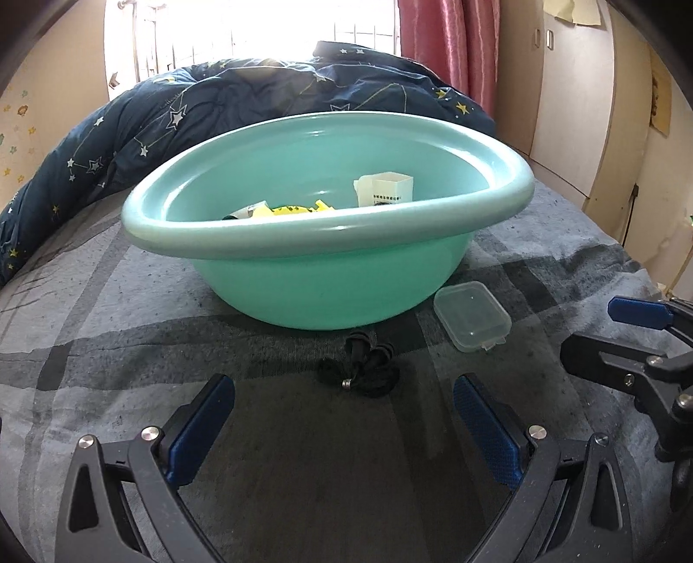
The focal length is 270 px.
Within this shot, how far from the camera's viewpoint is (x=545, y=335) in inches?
5.46

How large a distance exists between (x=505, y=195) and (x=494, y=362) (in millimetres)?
97

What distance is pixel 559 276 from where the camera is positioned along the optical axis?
0.576 ft

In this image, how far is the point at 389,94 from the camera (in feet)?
1.324

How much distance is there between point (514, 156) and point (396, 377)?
148 mm

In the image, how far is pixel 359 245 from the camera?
0.217 ft

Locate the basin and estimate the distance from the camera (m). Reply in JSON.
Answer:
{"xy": [328, 225], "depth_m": 0.063}

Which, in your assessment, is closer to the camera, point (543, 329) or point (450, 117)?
point (543, 329)

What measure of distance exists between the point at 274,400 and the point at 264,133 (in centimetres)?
25.8

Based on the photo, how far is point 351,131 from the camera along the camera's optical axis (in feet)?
0.814

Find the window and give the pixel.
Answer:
[269, 30]

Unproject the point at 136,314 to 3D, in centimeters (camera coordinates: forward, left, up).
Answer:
(16.8, 16.6, -1.2)

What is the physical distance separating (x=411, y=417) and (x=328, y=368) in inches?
1.90

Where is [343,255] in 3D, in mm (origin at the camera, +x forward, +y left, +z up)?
(89, -1, 15)

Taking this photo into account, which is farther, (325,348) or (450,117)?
(450,117)

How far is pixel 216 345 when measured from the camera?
0.149 metres

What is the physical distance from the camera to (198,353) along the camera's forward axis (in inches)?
5.72

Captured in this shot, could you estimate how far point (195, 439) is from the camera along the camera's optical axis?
0.071 metres

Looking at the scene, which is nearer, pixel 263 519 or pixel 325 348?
pixel 263 519
